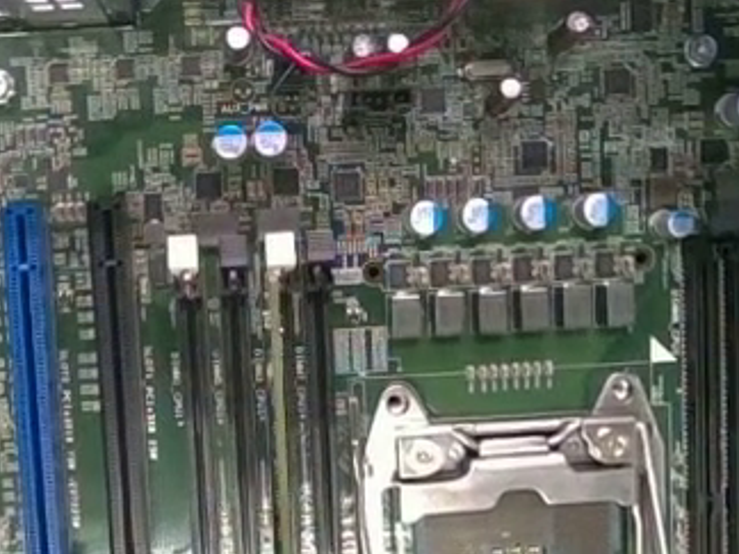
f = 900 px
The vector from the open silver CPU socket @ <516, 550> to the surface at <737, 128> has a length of 4.6 in.
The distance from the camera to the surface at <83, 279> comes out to 8.3 in.
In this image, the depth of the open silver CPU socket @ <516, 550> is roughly 8.8 in.
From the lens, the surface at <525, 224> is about 8.6 in away.
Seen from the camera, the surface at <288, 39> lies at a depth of 8.5 in.
